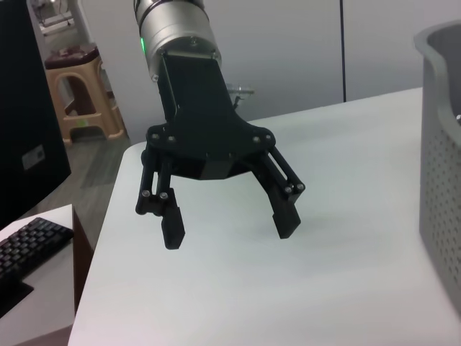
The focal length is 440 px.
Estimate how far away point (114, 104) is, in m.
2.575
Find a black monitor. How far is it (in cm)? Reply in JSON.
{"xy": [34, 163], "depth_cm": 82.3}
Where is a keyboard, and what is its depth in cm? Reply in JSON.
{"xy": [31, 245], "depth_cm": 85.5}
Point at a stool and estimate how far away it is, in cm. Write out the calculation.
Position in the image: (77, 64)
Edges: (70, 48), (91, 126)
Size in pixels = sqrt((91 - 70)^2 + (126 - 48)^2) = 81 px
Actual size: about 43.6 cm
Distance = focal length * actual size / size in pixels = 440 * 43.6 / 81 = 236.8 cm
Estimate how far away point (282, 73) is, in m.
0.751
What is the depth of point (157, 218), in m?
0.547
